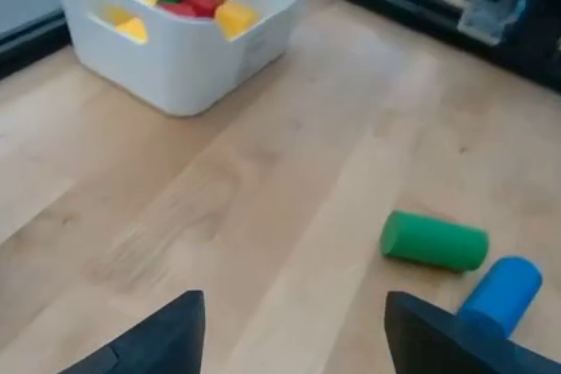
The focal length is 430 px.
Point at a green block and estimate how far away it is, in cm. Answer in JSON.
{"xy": [433, 242], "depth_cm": 27.0}
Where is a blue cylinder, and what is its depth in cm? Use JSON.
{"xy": [498, 301], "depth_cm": 24.5}
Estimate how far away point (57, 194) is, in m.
0.27
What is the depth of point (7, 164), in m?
0.27
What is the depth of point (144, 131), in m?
0.32
